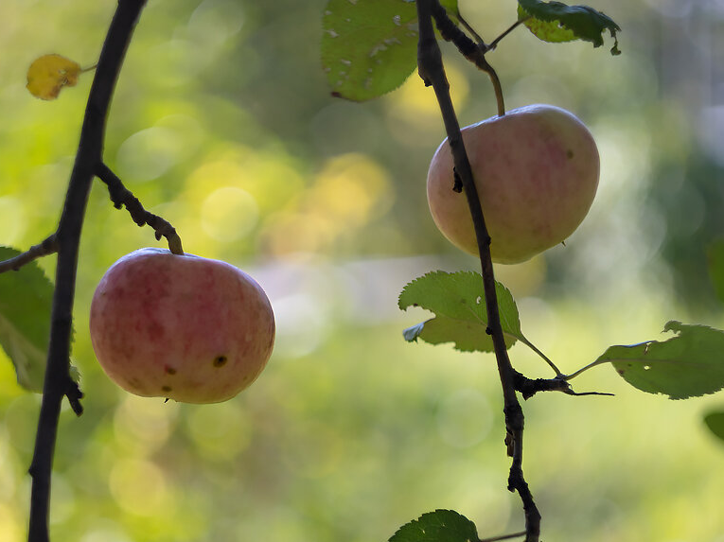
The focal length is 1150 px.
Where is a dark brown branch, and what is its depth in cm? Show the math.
Location: (137, 209)
Edges: (97, 169), (182, 251)
Apparent span = √((182 − 97)² + (251 − 169)²) = 118 px
Real span ≈ 4.0 cm
Depth = focal length × real span / apparent span = 1150 × 4.0 / 118 = 39.0 cm
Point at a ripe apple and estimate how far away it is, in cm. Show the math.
Location: (180, 327)
Edges: (89, 308), (273, 345)
Apparent span = √((273 − 89)² + (345 − 308)²) = 188 px
Real span ≈ 7.0 cm
Depth = focal length × real span / apparent span = 1150 × 7.0 / 188 = 42.8 cm
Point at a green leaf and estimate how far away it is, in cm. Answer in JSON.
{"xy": [10, 307], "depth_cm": 45.7}
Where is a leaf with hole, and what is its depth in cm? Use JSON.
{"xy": [679, 362], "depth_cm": 41.7}
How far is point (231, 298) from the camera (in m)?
0.431
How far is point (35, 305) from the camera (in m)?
0.455
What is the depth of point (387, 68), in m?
0.455
